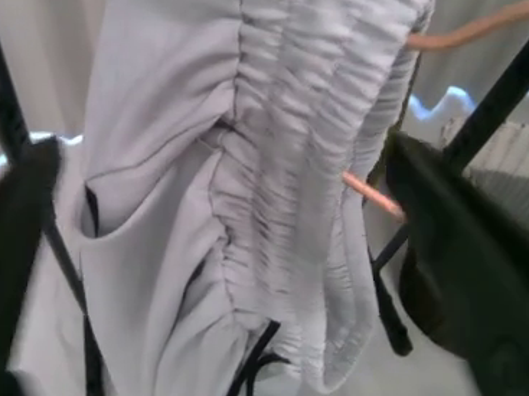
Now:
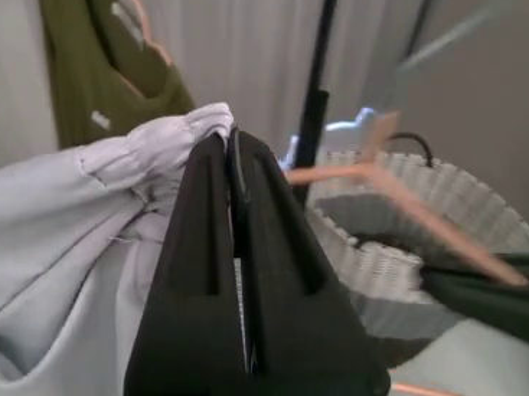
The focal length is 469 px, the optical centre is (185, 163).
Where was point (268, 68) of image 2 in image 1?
[457, 0]
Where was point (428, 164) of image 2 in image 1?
out of view
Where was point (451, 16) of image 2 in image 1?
out of view
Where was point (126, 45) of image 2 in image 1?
out of view
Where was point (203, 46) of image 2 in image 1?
out of view
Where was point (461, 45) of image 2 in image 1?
out of view
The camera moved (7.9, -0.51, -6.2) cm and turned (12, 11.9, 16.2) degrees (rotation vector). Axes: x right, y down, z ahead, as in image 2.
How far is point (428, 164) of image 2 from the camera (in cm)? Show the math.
In image 1: out of view, so can't triangulate
Estimated depth ≈ 111.7 cm
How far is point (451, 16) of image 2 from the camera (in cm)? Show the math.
In image 1: out of view, so can't triangulate
Estimated depth ≈ 154.9 cm
